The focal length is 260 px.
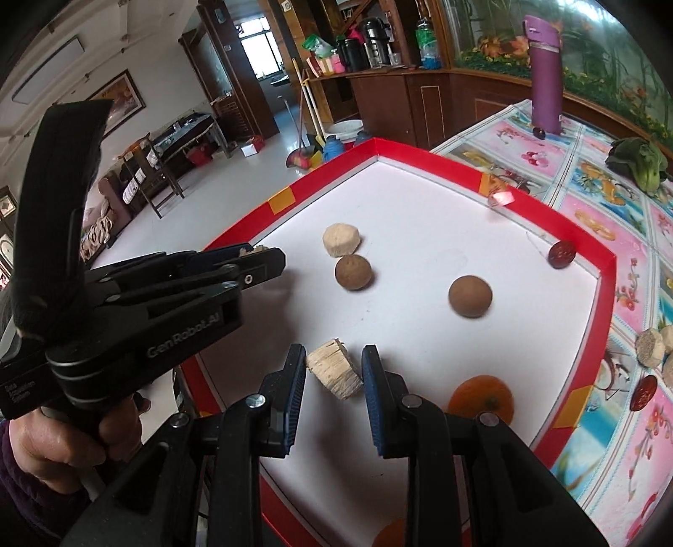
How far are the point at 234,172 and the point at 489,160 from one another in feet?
9.374

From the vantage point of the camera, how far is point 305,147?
2.052 metres

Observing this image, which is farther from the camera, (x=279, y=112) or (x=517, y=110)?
(x=279, y=112)

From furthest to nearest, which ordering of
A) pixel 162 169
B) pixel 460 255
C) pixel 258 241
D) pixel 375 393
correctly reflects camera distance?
pixel 162 169, pixel 258 241, pixel 460 255, pixel 375 393

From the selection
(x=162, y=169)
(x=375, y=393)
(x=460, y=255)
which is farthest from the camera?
(x=162, y=169)

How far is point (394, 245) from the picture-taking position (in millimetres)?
184

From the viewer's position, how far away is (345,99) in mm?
1667

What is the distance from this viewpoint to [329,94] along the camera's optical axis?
1.569 meters

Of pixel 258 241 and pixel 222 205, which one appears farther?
pixel 222 205

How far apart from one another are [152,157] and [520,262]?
10.896ft

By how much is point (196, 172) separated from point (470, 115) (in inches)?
140.37

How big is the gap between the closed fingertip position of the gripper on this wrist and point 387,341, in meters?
0.032

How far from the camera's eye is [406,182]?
0.227 metres

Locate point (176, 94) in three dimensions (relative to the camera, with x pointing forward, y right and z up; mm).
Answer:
(2919, -2710, 3284)

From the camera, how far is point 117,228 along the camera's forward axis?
2.848m

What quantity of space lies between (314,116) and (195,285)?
6.870 ft

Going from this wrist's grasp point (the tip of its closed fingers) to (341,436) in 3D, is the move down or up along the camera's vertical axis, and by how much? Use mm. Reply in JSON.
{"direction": "down", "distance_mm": 41}

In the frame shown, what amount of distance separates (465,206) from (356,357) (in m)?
0.155

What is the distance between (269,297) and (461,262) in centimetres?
13.7

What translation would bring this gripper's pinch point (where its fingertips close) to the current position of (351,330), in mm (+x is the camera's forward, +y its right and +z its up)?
(22, 10, 10)

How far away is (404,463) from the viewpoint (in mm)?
100

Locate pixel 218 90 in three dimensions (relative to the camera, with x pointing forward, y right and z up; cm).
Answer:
(309.1, -190.9, 322.5)

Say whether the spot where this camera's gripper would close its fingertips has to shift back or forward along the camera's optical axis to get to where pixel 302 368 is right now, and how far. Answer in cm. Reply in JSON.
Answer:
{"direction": "back", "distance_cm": 2.4}

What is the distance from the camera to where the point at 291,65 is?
1434mm

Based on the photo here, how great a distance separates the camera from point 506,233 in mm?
167

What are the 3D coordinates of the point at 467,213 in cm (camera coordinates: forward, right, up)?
(18.8, 11.1, 5.9)

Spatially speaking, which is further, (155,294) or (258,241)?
(258,241)
